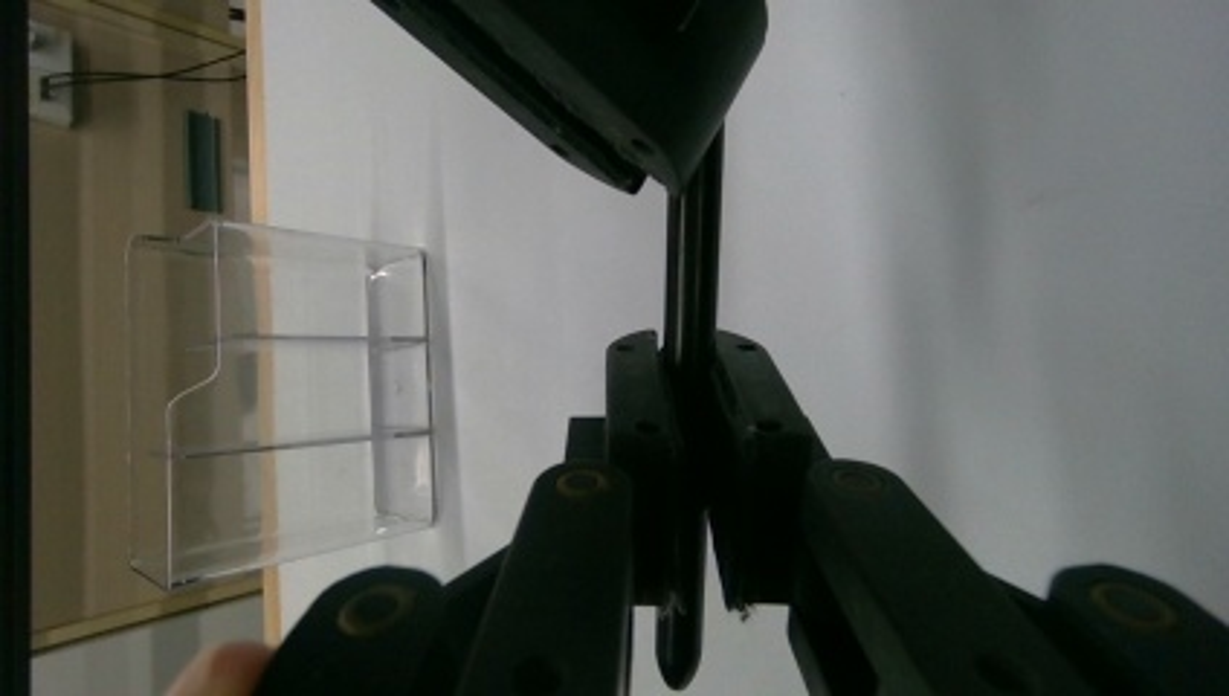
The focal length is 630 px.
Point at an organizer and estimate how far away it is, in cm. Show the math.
Position in the image: (279, 358)
Opposite edges: (275, 231), (283, 562)
Apparent size = sqrt((283 - 275)^2 + (562 - 231)^2) = 331 px
True size: about 12.4 cm
Distance from the camera = focal length * true size / apparent size = 630 * 12.4 / 331 = 23.6 cm
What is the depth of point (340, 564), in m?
0.348
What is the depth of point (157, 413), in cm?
25.5
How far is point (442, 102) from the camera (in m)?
0.282
